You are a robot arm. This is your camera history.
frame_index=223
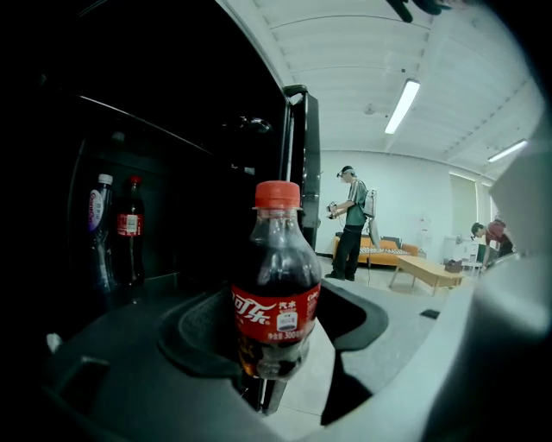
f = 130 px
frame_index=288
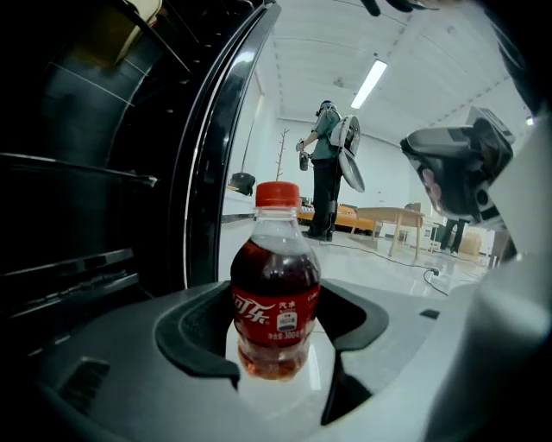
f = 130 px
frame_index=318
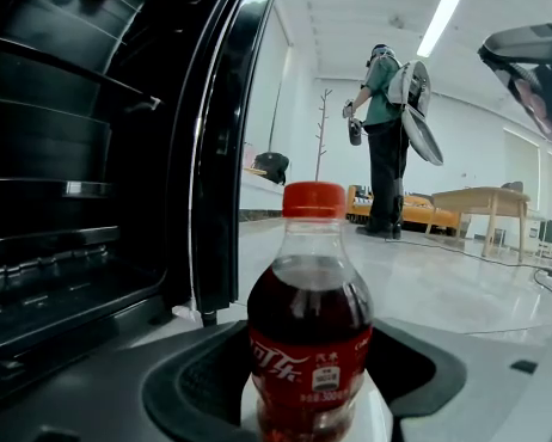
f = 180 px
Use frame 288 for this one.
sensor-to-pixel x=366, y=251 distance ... 1.05 meters.
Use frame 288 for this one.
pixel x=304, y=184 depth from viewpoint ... 3.11 meters.
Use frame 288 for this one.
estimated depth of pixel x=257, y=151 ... 2.19 meters.
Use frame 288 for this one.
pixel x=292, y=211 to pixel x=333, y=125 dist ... 1.52 meters.
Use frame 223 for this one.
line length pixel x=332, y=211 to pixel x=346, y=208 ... 0.19 meters.
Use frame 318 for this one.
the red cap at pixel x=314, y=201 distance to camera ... 0.07 meters.
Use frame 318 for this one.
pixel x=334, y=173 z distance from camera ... 3.00 meters.
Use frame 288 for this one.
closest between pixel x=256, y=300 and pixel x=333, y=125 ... Pixel x=256, y=300.
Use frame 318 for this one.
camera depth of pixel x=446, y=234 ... 2.07 meters.
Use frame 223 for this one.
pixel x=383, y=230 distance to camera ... 2.51 meters.
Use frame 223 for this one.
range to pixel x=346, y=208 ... 1.64 meters.
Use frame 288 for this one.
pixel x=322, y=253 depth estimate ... 0.84 meters.
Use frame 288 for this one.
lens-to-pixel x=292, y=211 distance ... 0.08 meters.
